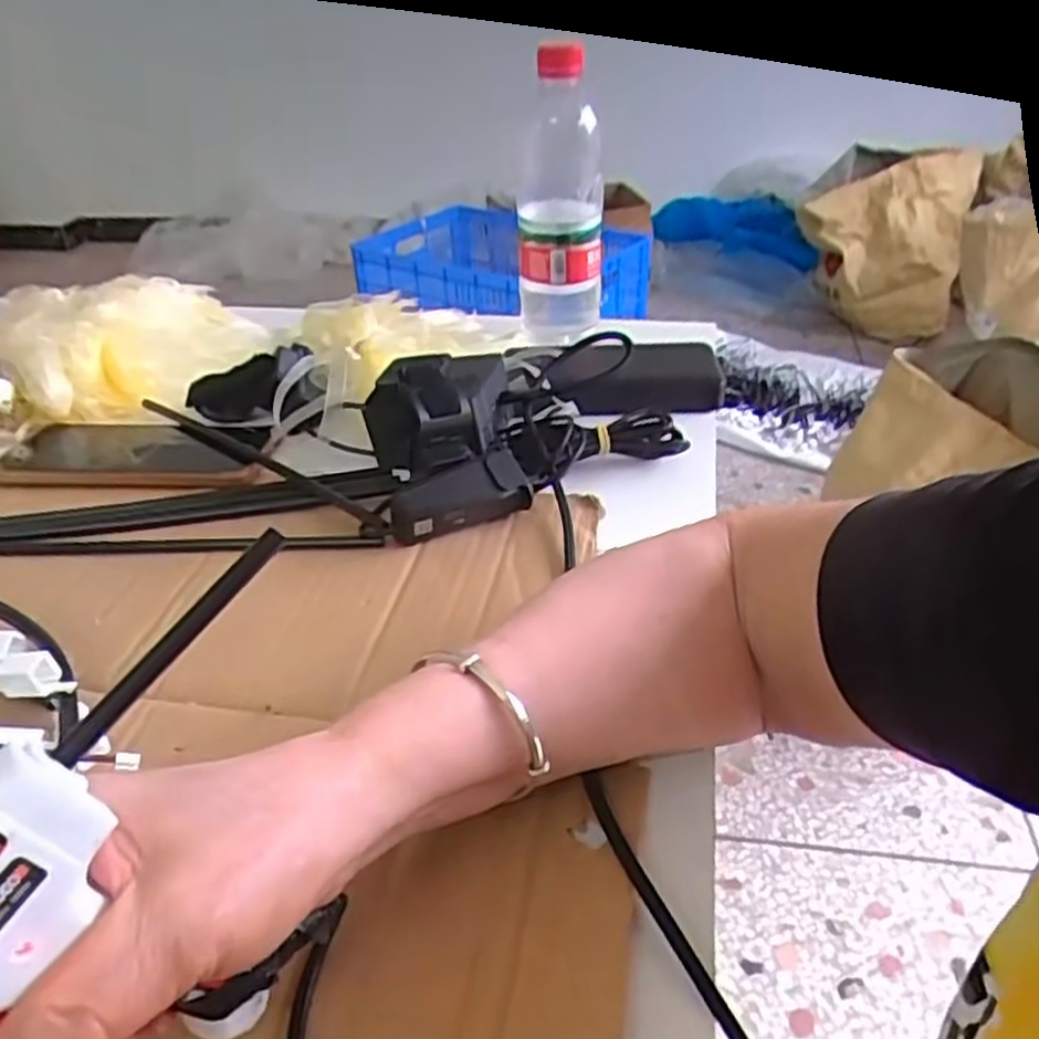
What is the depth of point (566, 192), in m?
0.594
